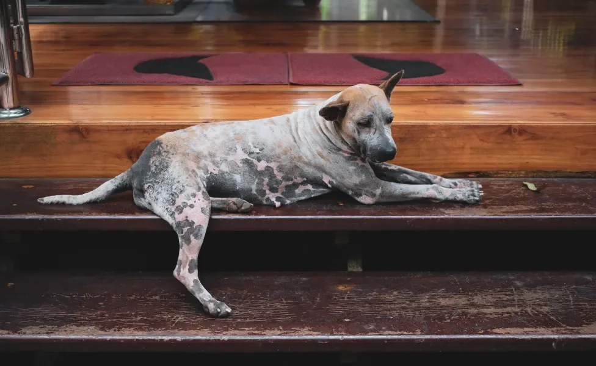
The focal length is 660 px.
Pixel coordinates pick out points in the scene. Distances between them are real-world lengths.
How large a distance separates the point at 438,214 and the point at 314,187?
404mm

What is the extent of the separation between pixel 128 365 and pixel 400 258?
3.40ft

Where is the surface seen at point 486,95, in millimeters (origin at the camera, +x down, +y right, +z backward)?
(-372, 803, -2789)

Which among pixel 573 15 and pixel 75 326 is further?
pixel 573 15

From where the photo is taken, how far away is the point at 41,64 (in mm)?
3314

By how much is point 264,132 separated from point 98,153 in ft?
2.17

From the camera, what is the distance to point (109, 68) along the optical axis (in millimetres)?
3223

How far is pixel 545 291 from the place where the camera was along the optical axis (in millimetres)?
2010

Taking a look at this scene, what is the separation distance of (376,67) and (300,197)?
4.49 ft

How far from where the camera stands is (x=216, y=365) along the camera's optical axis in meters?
2.18

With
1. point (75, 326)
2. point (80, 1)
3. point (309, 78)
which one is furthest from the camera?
point (80, 1)

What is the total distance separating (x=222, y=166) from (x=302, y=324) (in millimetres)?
560

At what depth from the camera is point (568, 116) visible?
2.45 meters

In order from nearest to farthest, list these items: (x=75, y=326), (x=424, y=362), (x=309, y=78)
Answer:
(x=75, y=326) → (x=424, y=362) → (x=309, y=78)

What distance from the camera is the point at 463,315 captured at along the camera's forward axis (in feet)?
6.15

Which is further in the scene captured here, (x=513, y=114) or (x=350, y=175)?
(x=513, y=114)

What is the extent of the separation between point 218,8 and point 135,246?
130 inches

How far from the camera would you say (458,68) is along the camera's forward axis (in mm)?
3291

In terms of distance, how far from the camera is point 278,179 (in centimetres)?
208

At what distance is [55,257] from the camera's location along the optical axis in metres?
2.37

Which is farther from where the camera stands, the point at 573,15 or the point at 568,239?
the point at 573,15

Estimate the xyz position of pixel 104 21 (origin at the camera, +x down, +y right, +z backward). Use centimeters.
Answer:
(-113, -135, -460)

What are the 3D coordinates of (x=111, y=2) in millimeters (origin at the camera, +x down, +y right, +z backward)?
(-1391, -1433, -5043)
